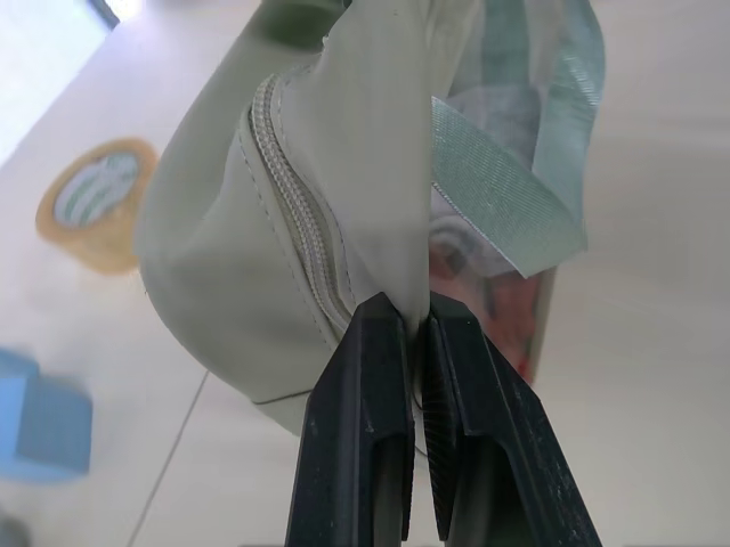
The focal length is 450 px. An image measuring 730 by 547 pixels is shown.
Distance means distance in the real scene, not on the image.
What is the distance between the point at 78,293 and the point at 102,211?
0.231ft

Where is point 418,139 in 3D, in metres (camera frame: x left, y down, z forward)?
(-0.009, -0.025, 0.081)

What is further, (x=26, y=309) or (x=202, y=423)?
(x=26, y=309)

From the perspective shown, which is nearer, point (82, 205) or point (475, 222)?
point (475, 222)

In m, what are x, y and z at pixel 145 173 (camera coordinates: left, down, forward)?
(0.167, -0.078, 0.334)

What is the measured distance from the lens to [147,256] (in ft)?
0.393

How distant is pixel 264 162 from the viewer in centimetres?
10.1

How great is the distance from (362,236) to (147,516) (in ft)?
0.794

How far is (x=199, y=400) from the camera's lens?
272 mm

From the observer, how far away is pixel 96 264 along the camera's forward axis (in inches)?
13.62

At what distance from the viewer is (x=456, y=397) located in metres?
0.064

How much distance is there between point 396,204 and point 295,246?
3.2 centimetres

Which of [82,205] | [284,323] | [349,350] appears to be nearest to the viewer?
[349,350]

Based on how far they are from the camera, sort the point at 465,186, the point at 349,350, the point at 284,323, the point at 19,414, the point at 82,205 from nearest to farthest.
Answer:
the point at 349,350 < the point at 465,186 < the point at 284,323 < the point at 19,414 < the point at 82,205

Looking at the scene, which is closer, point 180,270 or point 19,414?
point 180,270

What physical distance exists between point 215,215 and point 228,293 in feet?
0.070

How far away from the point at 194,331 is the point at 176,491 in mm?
164

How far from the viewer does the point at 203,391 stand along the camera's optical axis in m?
0.274

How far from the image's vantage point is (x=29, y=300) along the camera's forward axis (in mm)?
361

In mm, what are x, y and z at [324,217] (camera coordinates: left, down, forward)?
(9, -13, 99)

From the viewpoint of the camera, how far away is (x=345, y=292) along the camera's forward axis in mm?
107

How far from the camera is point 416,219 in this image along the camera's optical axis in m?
0.081

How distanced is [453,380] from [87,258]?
0.359 m
